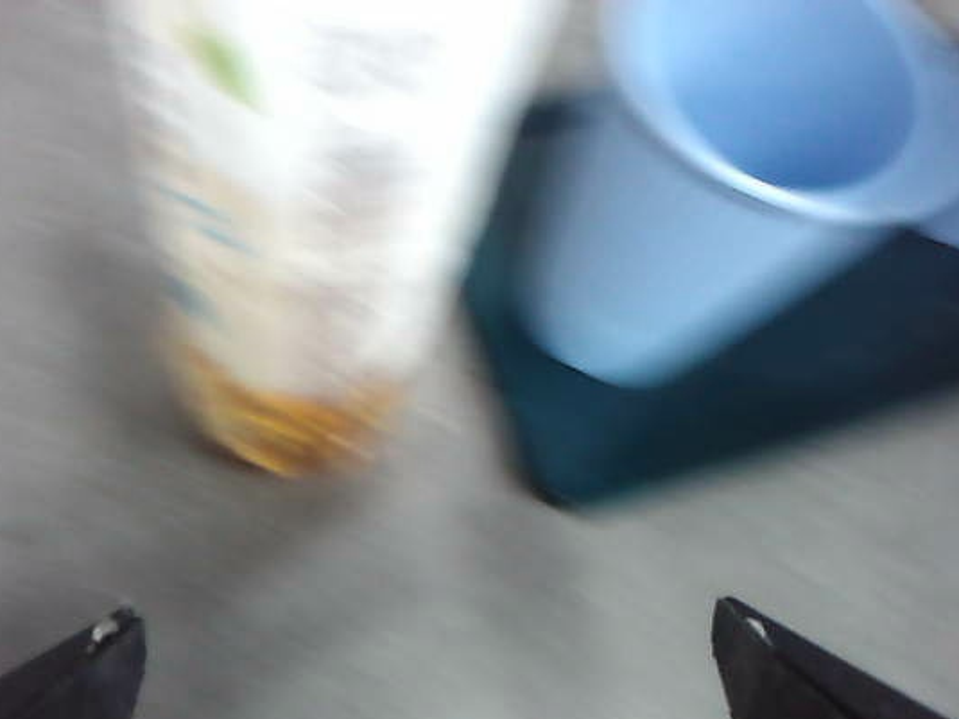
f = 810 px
Input: How far laterally do the gripper fingers have to travel to be aligned with the blue cup @ 766,135 (cm)? Roughly is fine. Don't use digits.
Output: ten centimetres to the right
Input: In the end effector frame, what up/down move lines me up with the blue cup @ 766,135 (cm)? Roughly is fine. Don't use digits.
Output: seven centimetres up
Input: How far ahead of the fingertips is the blue cup @ 766,135, measured along the gripper's pointing direction (cm)? Roughly is fine. Don't use digits.
Output: fifteen centimetres
